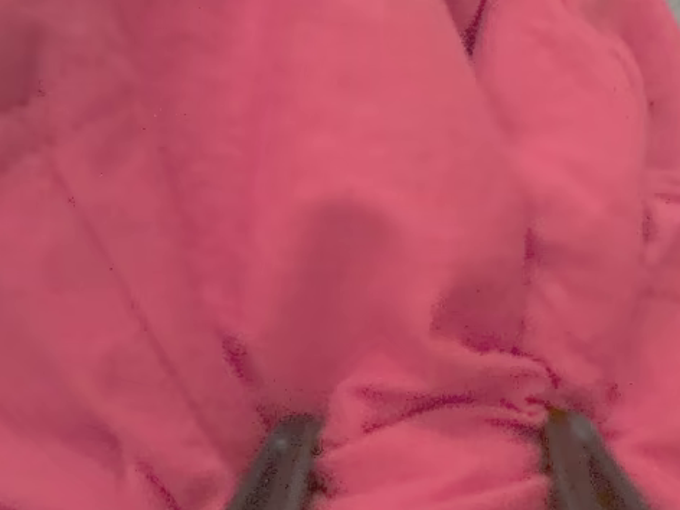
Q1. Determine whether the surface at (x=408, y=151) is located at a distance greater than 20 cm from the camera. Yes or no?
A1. no

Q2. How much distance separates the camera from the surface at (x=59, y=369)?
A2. 10.2 cm

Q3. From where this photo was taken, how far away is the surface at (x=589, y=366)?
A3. 9.2 cm

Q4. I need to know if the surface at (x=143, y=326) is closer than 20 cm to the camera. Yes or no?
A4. yes

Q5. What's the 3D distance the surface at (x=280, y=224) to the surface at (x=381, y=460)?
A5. 3.5 cm

